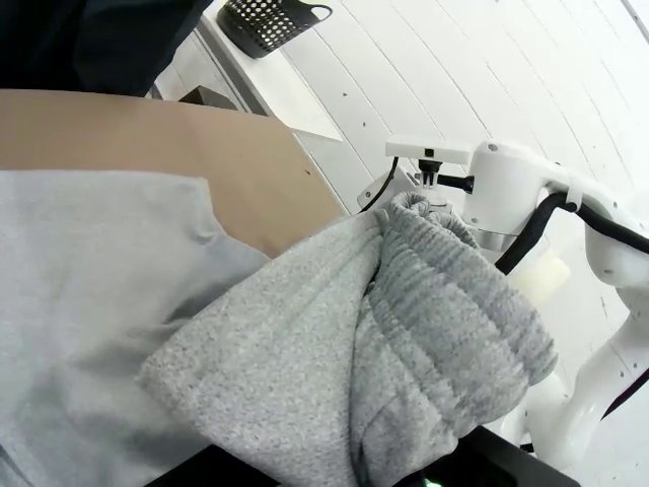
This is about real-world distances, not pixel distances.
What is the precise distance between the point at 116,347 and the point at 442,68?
1.710 metres

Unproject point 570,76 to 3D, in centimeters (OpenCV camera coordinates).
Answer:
(115.8, -80.4, 130.6)

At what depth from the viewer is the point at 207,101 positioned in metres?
1.121

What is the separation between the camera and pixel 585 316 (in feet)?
4.832

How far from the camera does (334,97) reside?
1.601 meters

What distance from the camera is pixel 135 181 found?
284mm

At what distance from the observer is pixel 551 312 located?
1.560 metres

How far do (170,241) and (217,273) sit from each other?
0.170ft

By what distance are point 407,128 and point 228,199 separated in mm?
1372

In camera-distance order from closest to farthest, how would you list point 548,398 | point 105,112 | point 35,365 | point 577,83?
point 35,365, point 105,112, point 548,398, point 577,83

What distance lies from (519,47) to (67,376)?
1887mm

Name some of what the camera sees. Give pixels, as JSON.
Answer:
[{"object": "black mesh basket", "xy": [272, 21]}]

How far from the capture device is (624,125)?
4.161 feet

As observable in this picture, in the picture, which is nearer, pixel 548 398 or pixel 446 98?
pixel 548 398

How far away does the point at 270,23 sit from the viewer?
0.787 m

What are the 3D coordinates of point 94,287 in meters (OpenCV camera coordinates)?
(-0.147, 0.025, 0.203)

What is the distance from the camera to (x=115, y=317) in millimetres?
205

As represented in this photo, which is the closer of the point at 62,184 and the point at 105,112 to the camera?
the point at 62,184
